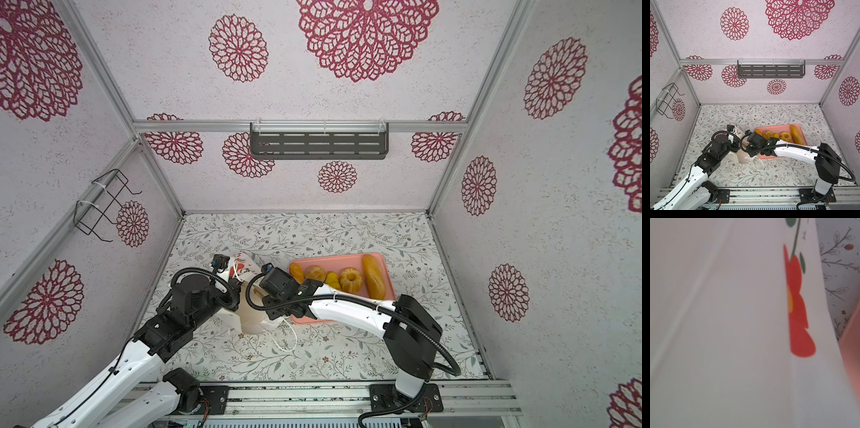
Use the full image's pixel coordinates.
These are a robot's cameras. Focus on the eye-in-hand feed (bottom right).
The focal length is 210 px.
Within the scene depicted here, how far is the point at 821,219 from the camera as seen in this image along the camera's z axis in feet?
0.69

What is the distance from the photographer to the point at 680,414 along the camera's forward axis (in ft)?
0.23

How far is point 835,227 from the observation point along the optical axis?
0.21 metres

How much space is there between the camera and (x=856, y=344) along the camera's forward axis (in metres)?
0.20

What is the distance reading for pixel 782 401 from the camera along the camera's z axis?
89 millimetres

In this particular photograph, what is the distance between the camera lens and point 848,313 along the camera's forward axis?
0.674 feet
